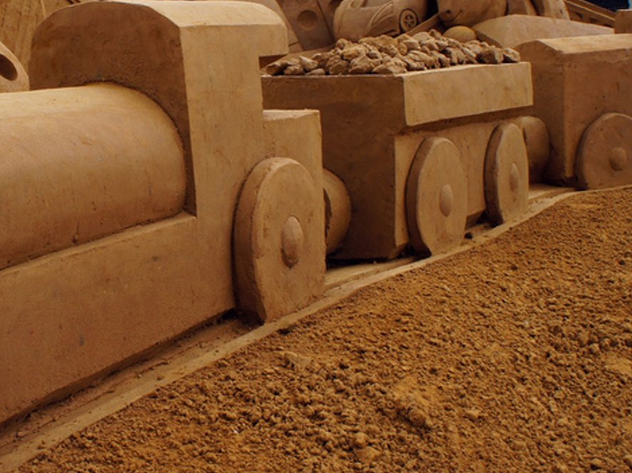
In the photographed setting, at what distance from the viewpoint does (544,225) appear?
4787mm

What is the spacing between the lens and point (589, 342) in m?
3.33

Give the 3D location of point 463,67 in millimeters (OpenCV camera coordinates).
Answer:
(692, -812, 4627)

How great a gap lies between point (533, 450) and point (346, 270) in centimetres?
156

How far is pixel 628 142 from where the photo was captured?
597cm

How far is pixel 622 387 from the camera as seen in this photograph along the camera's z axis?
3061 millimetres

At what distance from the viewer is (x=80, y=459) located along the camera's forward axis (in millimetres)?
2306

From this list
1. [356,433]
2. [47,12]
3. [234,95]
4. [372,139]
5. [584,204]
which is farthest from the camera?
[47,12]

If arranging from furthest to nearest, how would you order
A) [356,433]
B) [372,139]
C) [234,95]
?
1. [372,139]
2. [234,95]
3. [356,433]

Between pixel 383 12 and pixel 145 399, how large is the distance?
6622 mm

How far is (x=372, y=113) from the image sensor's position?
13.5ft

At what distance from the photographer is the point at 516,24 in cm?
825

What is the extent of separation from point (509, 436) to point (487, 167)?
240 centimetres

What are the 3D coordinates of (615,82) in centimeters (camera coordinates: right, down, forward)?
(177, -93, 597)

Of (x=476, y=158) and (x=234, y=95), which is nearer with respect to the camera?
(x=234, y=95)

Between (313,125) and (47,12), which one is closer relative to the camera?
(313,125)

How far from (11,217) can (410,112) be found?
216cm

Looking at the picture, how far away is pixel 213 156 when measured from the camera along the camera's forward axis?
3.09 m

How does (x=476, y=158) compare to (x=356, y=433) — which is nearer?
(x=356, y=433)

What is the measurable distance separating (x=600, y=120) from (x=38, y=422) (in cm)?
429

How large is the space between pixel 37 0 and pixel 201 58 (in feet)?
12.7

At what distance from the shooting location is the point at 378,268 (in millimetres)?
4073

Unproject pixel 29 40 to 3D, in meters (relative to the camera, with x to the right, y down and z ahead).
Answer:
(-2.01, -1.38, 6.42)
